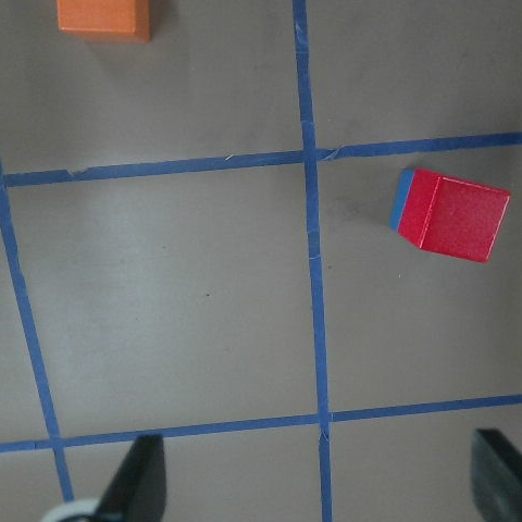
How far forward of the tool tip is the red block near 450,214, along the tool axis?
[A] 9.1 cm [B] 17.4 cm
B
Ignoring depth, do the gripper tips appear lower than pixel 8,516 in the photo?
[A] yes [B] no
B
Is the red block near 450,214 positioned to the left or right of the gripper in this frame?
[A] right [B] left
A
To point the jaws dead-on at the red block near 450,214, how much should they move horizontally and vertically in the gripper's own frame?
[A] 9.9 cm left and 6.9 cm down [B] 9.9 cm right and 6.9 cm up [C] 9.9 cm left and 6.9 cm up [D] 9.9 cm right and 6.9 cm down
B
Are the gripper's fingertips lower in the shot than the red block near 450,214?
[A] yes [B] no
A
